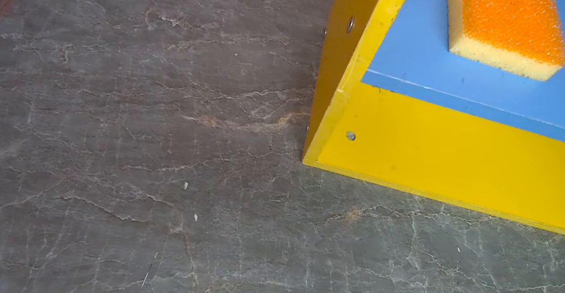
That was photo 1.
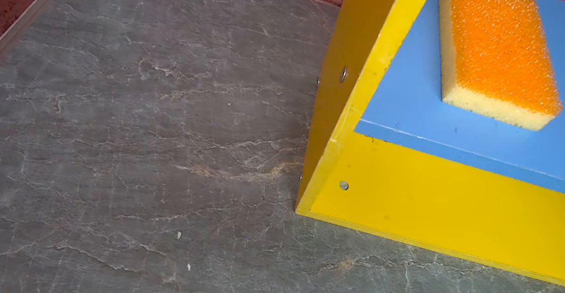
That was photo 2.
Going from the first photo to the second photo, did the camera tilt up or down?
up
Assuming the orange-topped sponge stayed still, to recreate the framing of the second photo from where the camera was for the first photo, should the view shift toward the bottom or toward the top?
toward the top
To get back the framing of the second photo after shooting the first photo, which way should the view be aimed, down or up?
up
